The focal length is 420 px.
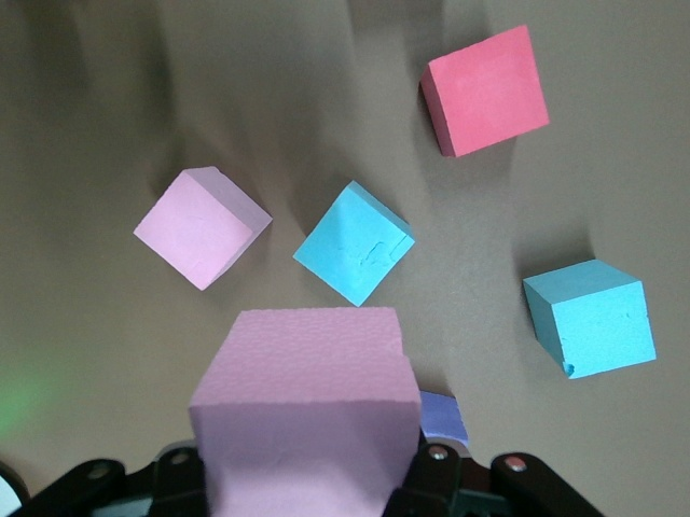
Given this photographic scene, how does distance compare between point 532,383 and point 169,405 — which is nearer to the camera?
point 532,383

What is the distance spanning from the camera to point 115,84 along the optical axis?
12.61 inches

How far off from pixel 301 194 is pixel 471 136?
138 mm

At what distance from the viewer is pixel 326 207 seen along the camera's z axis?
0.335 metres

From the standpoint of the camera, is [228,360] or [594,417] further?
[594,417]

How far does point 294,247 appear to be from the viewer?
344 mm

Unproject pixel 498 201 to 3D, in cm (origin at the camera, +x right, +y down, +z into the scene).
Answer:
(11.8, -4.6, 32.5)

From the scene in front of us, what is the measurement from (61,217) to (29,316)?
102mm

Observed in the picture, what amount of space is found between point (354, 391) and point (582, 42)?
31.1 cm

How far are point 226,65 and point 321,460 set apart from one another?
0.969 ft

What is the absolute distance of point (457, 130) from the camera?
0.258 m

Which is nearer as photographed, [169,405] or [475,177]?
[475,177]

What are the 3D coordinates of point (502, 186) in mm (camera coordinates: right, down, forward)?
(120, -57, 322)

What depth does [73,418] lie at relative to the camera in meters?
0.398

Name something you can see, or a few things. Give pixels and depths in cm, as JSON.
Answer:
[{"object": "pink block", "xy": [307, 377], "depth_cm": 11.9}, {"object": "cyan block", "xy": [355, 242], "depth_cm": 28.2}]

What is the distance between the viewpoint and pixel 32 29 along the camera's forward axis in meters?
0.314

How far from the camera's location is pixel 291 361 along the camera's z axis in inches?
5.00

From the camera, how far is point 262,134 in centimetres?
32.3
